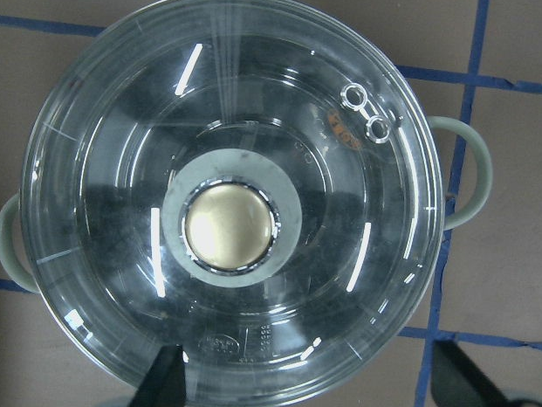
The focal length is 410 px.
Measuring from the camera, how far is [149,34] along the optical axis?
0.234m

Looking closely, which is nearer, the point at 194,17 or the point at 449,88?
the point at 194,17

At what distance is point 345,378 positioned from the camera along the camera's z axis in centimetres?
24.4

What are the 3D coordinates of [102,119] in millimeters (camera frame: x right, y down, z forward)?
(-102, -51, 248)

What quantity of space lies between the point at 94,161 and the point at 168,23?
9.5 centimetres

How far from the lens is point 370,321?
0.253 metres

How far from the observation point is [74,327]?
24.1 centimetres

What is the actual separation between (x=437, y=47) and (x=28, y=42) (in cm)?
36.2

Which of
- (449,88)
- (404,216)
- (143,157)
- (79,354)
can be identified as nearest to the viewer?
(404,216)

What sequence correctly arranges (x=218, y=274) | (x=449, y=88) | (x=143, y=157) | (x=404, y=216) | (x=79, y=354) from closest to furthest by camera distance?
(x=218, y=274) → (x=404, y=216) → (x=143, y=157) → (x=449, y=88) → (x=79, y=354)

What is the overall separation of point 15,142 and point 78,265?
18.8cm

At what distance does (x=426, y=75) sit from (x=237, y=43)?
0.196 m

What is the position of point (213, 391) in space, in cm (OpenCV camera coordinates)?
(-3.5, 11.4, 24.6)

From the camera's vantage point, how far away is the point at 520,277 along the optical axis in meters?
0.377

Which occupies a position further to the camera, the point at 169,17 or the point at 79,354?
the point at 79,354

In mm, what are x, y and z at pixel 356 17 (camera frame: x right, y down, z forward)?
(75, -164, 356)

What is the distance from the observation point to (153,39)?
0.236m

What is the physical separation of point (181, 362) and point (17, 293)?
31.9cm

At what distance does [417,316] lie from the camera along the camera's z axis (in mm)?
381

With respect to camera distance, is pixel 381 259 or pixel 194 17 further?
pixel 381 259

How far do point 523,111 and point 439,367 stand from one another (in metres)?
0.315

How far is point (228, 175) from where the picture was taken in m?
0.181

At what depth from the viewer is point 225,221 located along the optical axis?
6.89 inches
